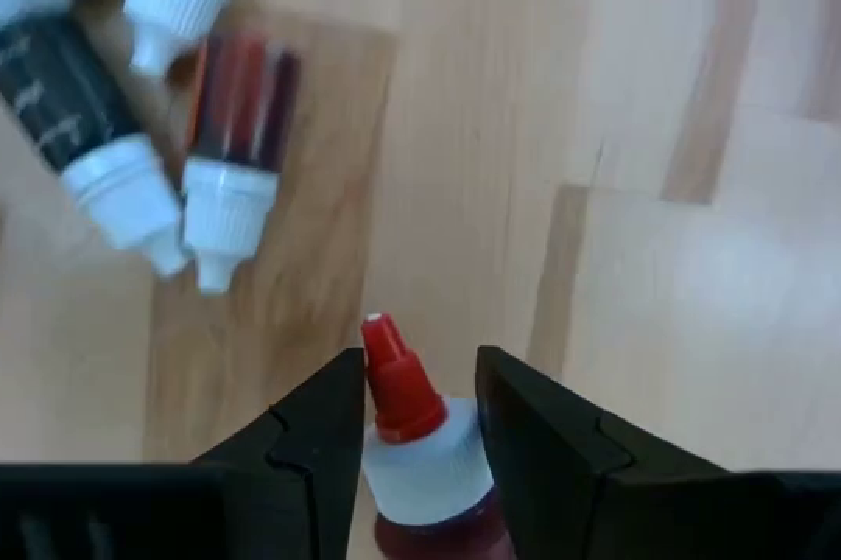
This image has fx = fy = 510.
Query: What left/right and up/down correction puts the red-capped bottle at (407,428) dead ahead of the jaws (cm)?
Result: left by 0.4 cm and down by 0.7 cm
